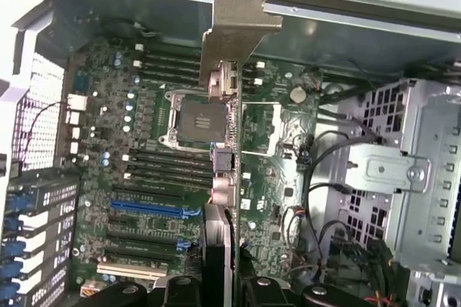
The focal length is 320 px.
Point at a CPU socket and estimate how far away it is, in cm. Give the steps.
Location: (195, 117)
Opposite edges: (189, 151), (198, 92)
Apparent span = sqrt((198 - 189)^2 + (151 - 92)^2) = 60 px
Actual span: about 7.5 cm
Depth = focal length * actual span / apparent span = 320 * 7.5 / 60 = 40.0 cm
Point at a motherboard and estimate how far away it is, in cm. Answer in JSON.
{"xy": [147, 125], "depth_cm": 39.4}
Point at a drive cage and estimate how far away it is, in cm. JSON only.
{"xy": [397, 173], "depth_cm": 32.3}
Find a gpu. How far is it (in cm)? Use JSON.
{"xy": [217, 246], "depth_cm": 12.7}
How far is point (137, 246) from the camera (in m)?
0.403
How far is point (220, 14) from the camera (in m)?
0.106
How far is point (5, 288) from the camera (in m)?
0.279
